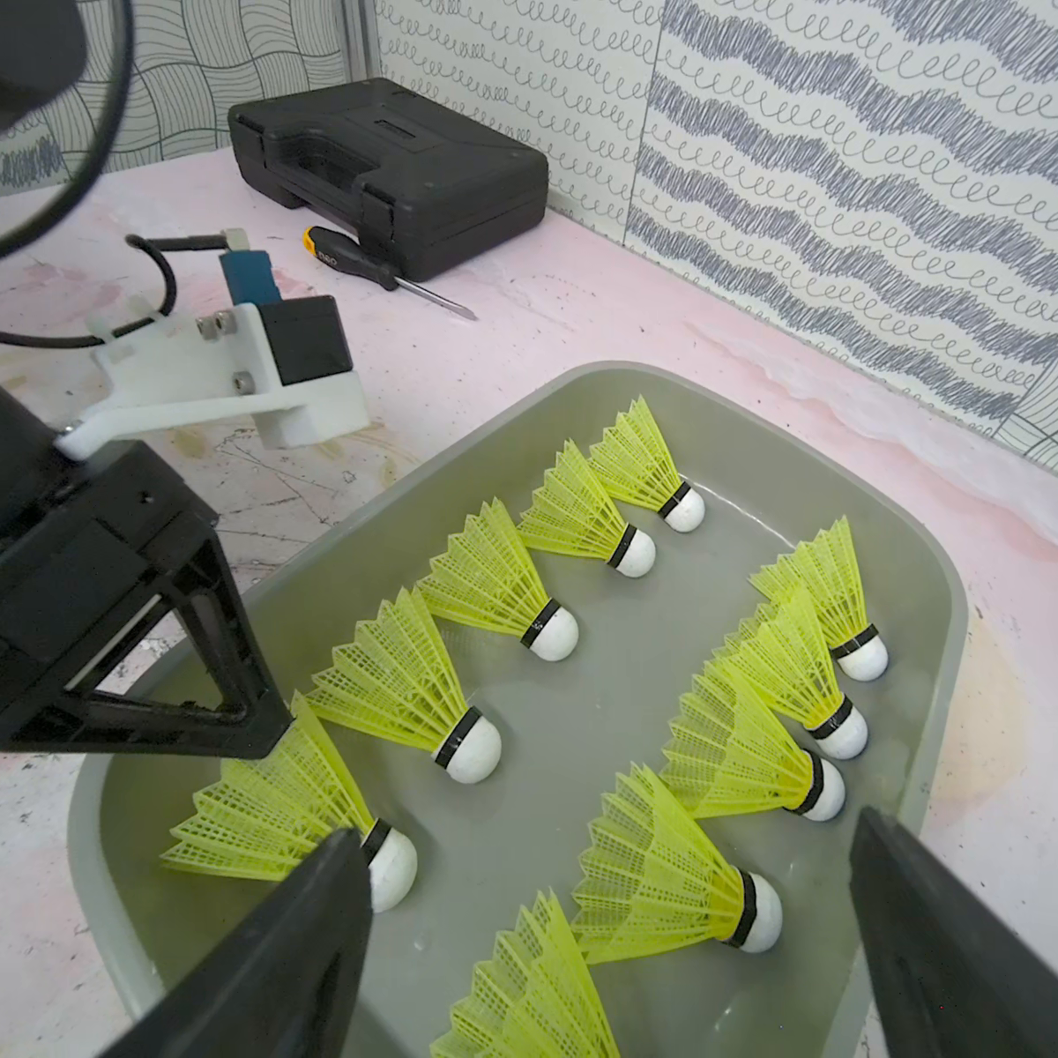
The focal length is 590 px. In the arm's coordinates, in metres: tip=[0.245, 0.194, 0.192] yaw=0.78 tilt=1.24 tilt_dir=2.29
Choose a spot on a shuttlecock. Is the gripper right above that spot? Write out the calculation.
Shuttlecock: at (664, 894)
Going straight down, the gripper lands at: (538, 988)
Offset right in the image ~ 0.042 m
Offset up in the image ~ 0.026 m
Image right, in the arm's axes = (cos(yaw), sin(yaw)) = (cos(0.78), sin(0.78)) = (0.711, 0.703)
Image up, in the arm's axes = (-sin(yaw), cos(yaw)) = (-0.703, 0.711)
Move = offset right * image right + offset up * image up = 0.042 * (0.711, 0.703) + 0.026 * (-0.703, 0.711) = (0.012, 0.048) m
Goal = tip + move = (0.245, 0.194) + (0.012, 0.048) = (0.257, 0.242) m
Length of the move = sqrt(0.012**2 + 0.048**2) = 0.049 m
Lined up (within 0.02 m)? 0.049 >= 0.02, so no
